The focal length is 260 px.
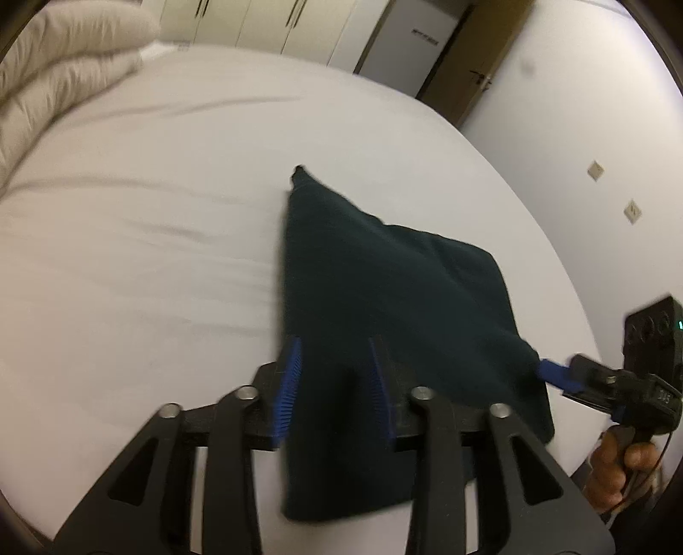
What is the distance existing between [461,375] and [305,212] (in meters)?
0.21

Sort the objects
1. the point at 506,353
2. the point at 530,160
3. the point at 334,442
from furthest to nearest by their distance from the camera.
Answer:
the point at 530,160 > the point at 506,353 > the point at 334,442

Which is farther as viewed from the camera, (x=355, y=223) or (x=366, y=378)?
(x=355, y=223)

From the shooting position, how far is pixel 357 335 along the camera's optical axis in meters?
0.20

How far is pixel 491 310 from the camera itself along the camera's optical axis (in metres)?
0.25

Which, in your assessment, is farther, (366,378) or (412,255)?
(412,255)

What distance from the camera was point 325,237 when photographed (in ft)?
0.80

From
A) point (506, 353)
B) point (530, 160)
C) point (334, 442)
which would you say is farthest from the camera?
point (530, 160)

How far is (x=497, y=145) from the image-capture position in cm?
175.8

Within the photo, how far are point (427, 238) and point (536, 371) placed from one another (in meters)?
0.20

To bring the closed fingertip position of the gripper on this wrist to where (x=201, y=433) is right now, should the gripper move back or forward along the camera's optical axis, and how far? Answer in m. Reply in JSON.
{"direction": "back", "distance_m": 0.063}

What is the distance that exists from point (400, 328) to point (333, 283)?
0.07 meters

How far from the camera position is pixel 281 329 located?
0.670 ft

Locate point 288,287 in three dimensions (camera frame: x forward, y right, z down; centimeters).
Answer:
(21.9, -3.8, 0.5)

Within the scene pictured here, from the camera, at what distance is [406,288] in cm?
22.8

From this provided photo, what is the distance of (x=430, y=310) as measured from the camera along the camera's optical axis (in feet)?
0.73

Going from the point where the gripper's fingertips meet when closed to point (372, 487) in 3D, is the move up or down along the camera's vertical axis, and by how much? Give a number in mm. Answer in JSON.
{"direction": "down", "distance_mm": 106}

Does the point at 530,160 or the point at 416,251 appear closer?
the point at 416,251

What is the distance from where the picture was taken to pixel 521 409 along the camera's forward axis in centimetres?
19.0

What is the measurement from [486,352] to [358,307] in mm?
133

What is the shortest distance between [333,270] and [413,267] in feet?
0.26

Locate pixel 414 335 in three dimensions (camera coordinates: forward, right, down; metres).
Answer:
(0.205, 0.064, 0.044)

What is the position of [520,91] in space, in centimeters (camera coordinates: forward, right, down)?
(137.4, 155.4, -159.1)

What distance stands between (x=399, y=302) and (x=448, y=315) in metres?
0.05

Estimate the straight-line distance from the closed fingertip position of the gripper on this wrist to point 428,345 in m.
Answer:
0.11

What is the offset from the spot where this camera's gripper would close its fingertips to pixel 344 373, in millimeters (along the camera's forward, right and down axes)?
(50, 7, 31)

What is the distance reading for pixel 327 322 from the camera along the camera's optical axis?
0.20 metres
